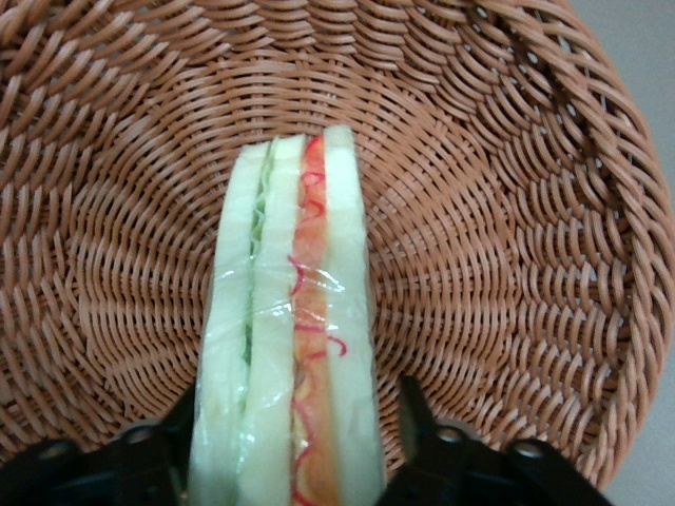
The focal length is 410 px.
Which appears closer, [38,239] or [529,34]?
[529,34]

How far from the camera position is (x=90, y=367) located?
20.6 cm

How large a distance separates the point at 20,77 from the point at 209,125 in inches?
2.65

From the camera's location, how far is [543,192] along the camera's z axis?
167mm

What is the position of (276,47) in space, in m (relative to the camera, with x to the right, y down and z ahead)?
(-0.027, -0.089, 0.173)

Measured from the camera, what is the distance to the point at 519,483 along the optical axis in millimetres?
97

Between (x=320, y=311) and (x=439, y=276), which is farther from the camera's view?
(x=439, y=276)

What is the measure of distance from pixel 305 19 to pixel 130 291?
14.5 cm

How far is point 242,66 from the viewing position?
0.18 m

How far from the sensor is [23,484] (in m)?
0.09

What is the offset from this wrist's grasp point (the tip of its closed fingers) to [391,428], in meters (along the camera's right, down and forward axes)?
(0.039, 0.035, 0.047)

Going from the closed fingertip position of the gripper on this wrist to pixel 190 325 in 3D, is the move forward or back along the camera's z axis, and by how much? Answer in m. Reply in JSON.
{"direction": "forward", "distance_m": 0.036}

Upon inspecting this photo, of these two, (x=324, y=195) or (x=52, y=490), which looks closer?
(x=52, y=490)

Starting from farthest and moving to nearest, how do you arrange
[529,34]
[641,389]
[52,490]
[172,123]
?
[172,123] > [641,389] > [529,34] > [52,490]

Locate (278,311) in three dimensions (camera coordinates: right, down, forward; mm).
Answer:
(-17, 15, 116)

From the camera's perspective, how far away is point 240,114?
7.09 inches

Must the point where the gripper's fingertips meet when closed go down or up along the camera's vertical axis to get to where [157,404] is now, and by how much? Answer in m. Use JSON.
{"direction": "down", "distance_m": 0.023}

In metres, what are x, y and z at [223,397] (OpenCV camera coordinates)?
(-0.031, 0.037, 0.108)

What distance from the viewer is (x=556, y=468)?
0.10 metres

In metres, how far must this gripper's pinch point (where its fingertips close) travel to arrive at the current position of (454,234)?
0.09

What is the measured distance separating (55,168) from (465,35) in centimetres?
17.6

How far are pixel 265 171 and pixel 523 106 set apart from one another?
9.8 centimetres

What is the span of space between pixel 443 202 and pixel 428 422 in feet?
0.33

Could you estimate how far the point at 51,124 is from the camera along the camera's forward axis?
0.17 metres

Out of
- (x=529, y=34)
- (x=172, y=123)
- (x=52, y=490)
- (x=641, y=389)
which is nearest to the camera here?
(x=52, y=490)

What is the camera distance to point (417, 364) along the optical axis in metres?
0.20

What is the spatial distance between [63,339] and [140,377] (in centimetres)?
4.1
